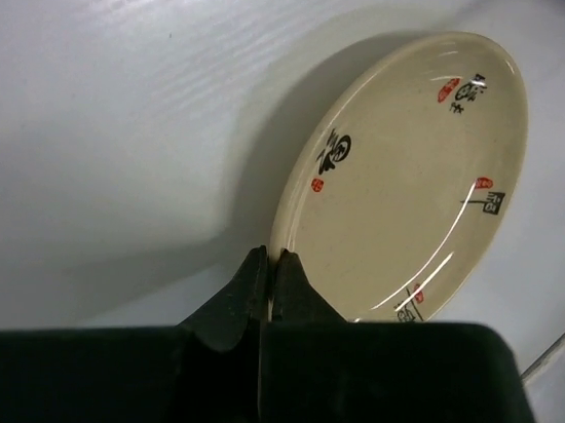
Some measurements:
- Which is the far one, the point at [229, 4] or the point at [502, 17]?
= point at [502, 17]
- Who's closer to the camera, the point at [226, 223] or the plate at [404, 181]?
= point at [226, 223]
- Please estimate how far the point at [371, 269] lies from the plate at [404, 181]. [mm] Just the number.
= 47
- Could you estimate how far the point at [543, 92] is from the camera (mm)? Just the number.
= 219
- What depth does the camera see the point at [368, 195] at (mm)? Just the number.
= 172
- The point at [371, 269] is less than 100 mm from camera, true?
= No
